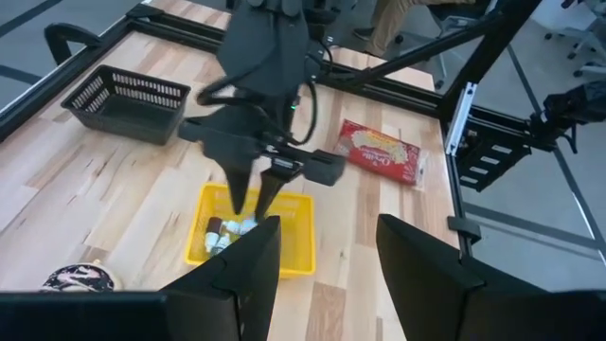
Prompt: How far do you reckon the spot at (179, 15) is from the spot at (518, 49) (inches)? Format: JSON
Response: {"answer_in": 148.2}

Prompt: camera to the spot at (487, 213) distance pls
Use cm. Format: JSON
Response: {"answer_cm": 175.0}

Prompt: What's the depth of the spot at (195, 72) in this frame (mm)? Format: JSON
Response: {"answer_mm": 637}

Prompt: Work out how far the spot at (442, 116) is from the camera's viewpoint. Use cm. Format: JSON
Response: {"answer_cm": 70.7}

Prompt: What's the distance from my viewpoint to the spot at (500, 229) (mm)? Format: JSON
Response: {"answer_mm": 1694}

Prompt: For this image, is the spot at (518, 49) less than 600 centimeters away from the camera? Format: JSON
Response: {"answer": true}

